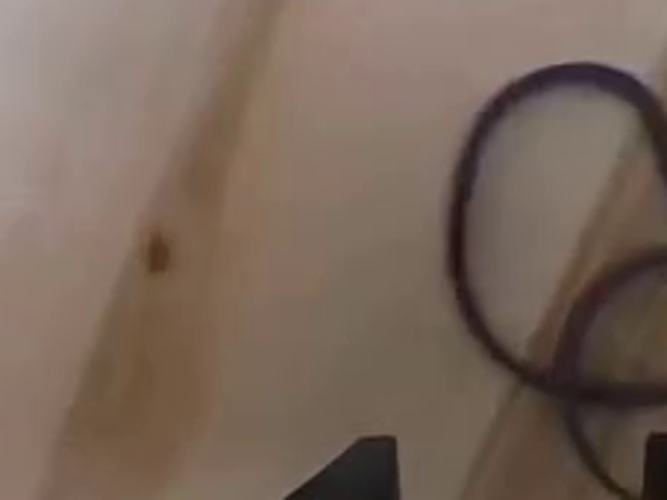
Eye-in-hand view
Question: Where along the depth axis is the spot at pixel (377, 342), counting from the camera?
Answer: Approx. 11.2 cm

Question: Checking: how far is the spot at pixel (104, 166) from the spot at pixel (110, 148)?
Answer: Approx. 0.2 cm

Question: what is distance between the spot at pixel (74, 304) and the spot at pixel (342, 322)
Answer: Approx. 2.9 cm

Question: How far is the spot at pixel (583, 277) from the spot at pixel (448, 372)?
Answer: Approx. 2.0 cm

Question: depth of the spot at pixel (583, 277)
Answer: Approx. 11.3 cm

Question: From the viewpoint of this shot, is the spot at pixel (104, 166) under 4 cm away? True or false?
Answer: False

